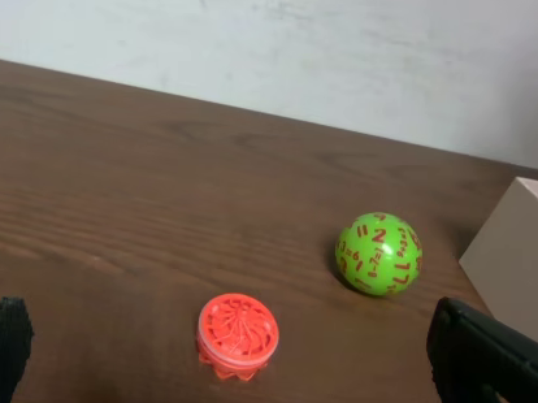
Question: Fingertips to the green numbered ball, what's the distance in centimetres?
Answer: Approximately 25.2cm

